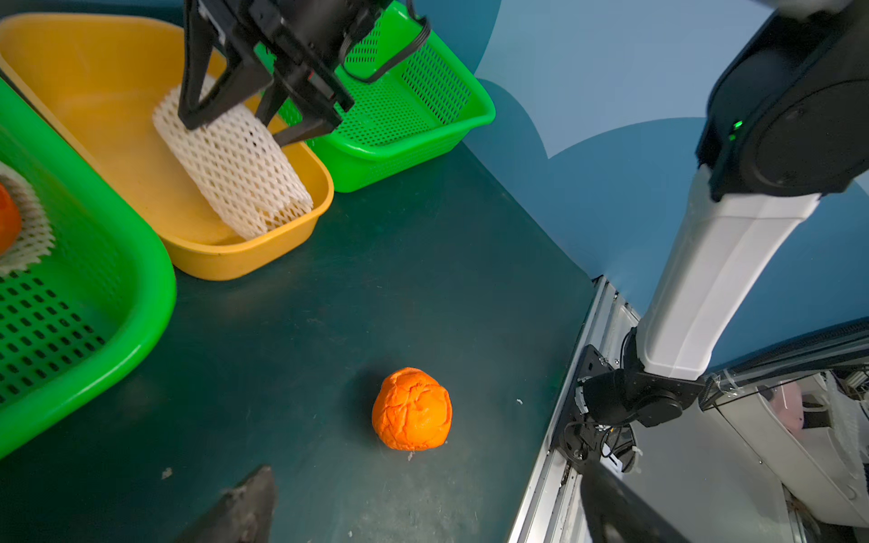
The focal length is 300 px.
<question>In image coordinates, must the orange at (412, 415) move up or down to reach the perforated green plastic basket at (412, 116)?</question>
<answer>up</answer>
<question>In this wrist-camera image, is the orange at (412, 415) closer to the camera than the perforated green plastic basket at (412, 116) or farther from it?</question>
<answer>closer</answer>
<question>Does the orange at (412, 415) span more than 200 mm in width? Yes or no?</question>
<answer>no</answer>
